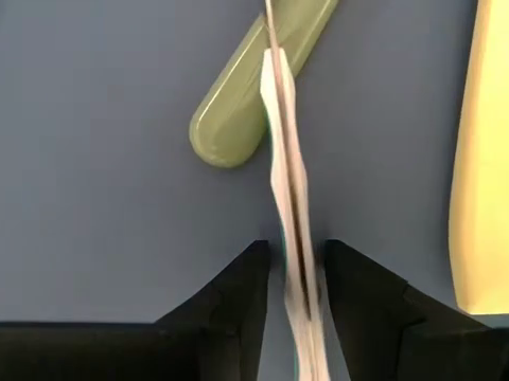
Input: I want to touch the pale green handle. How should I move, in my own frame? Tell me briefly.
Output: Approximately 2.0 centimeters left, 3.9 centimeters up and 0.6 centimeters forward.
